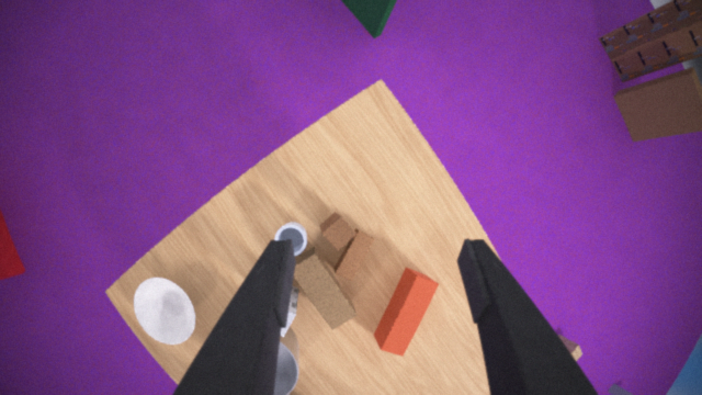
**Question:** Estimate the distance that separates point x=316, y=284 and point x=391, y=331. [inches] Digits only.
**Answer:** 5.9

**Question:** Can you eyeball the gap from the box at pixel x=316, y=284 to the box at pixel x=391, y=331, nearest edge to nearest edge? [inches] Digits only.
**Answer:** 2.5

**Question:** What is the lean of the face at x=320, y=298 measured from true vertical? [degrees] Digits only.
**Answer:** 90

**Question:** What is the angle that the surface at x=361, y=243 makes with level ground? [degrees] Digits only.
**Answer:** 1

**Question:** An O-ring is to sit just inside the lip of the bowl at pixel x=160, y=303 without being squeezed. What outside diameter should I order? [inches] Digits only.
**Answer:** 4.7

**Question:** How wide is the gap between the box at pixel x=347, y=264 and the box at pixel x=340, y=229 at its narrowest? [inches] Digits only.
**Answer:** 0.6

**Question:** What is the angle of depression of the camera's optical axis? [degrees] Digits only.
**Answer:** 83

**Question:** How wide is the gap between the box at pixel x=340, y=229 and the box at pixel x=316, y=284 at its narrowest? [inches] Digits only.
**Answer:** 1.2

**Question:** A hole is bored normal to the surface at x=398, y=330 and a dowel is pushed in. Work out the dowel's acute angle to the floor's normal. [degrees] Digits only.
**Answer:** 1

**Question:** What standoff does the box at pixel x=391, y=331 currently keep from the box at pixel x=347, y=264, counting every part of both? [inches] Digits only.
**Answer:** 3.3

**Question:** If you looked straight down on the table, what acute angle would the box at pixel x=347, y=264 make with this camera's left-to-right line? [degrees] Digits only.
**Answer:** 61

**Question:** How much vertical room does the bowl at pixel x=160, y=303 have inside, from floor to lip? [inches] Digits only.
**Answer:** 1.8

